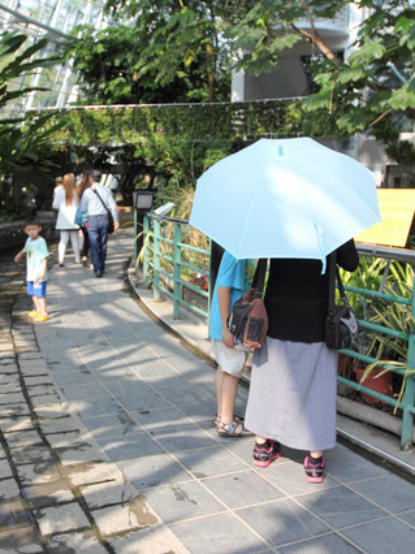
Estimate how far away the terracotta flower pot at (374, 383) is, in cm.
402.3
